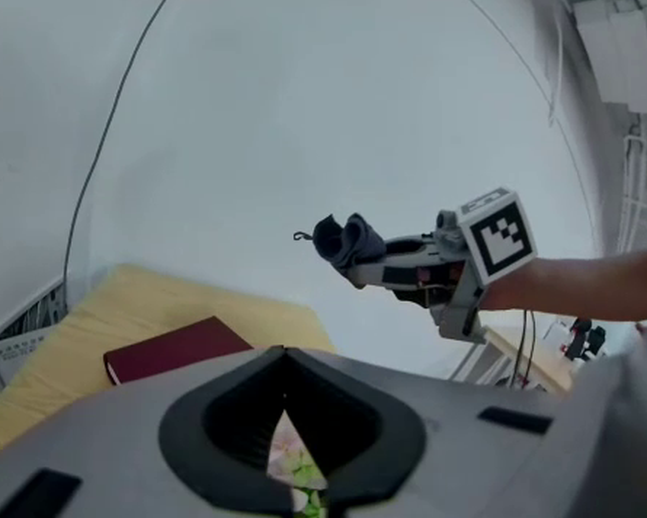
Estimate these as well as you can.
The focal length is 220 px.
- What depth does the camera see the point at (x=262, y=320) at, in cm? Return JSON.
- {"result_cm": 56.2}
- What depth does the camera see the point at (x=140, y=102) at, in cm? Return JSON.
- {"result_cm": 35.1}
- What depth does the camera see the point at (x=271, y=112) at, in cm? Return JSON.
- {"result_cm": 48.8}
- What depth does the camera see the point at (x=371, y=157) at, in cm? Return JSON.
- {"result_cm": 62.3}
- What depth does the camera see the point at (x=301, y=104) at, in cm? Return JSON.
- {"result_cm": 50.4}
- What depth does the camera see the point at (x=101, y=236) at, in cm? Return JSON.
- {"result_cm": 40.5}
